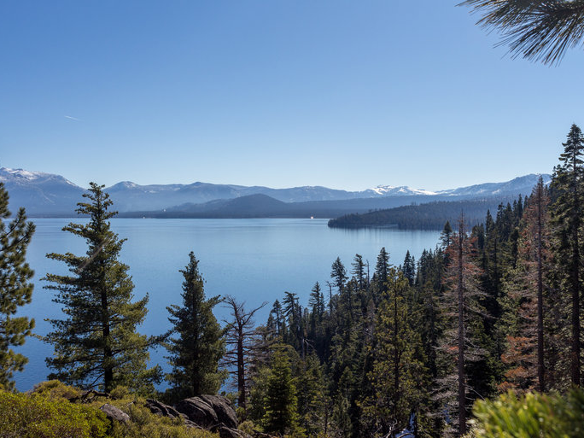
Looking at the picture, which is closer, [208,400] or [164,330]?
[208,400]

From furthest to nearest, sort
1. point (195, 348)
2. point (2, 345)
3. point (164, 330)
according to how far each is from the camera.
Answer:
point (164, 330), point (195, 348), point (2, 345)

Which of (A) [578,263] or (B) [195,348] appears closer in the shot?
(A) [578,263]

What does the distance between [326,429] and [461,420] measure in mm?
10887

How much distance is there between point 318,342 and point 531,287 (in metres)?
42.6

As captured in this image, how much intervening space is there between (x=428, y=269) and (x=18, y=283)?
58214 mm

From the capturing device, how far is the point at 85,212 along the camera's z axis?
1365 cm

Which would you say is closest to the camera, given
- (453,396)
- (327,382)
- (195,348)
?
(195,348)

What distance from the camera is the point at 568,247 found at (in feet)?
44.2

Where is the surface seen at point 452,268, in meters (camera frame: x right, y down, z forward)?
(8.23, 2.54, 16.72)

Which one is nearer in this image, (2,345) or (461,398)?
(2,345)

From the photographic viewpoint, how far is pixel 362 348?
35347 mm

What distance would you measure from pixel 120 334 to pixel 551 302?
2093 cm

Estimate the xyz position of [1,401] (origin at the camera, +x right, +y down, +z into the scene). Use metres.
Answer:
(-5.86, 3.69, 6.92)

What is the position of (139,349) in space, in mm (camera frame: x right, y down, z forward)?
(-6763, 5824, 15036)

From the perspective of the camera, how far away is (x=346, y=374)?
33356mm

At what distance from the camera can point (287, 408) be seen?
14.4m

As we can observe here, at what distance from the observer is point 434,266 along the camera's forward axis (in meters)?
58.2

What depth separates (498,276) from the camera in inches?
1399

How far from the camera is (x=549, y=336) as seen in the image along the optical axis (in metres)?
16.6

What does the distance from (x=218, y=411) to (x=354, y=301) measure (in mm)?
42837

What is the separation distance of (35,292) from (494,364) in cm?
7289

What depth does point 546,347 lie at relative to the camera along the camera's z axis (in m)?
17.8
